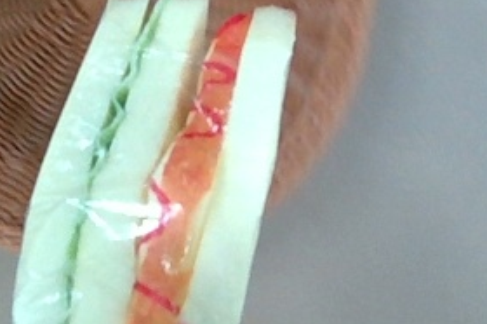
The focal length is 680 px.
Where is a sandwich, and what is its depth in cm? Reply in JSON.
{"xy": [146, 204], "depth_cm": 14.8}
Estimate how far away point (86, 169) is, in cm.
15.5
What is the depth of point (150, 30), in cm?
18.0
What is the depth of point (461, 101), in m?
0.365
